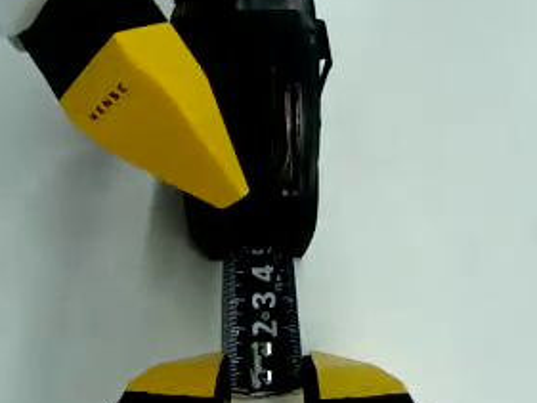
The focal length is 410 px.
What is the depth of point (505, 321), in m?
0.120
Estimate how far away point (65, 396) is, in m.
0.118
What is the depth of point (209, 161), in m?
0.097
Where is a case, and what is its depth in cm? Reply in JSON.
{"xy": [268, 106], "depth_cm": 11.1}
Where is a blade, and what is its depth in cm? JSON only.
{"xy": [258, 312], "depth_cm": 11.4}
